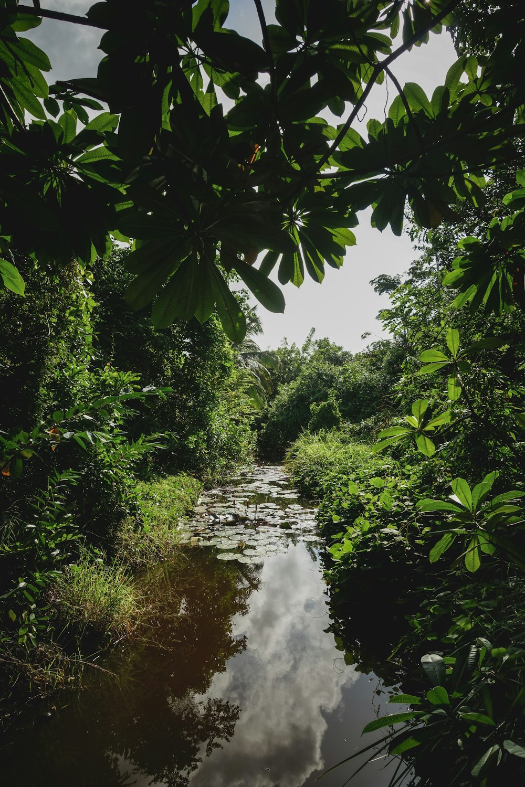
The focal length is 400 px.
Between the thin branch @ 60,17 and the surface at 43,140, the distance is 0.43 m.
The 3D distance between the surface at 137,131 and the surface at 30,60 comes to 0.61 m.
Along the camera's viewing axis, the thin branch @ 60,17 is 1.51 m out.
The camera is separated from the surface at 137,131 by 1.59 m.
The surface at 30,60 has a depth from the camera of 1.68 m.
The scene depth at the surface at 43,140 is 1.70 m.
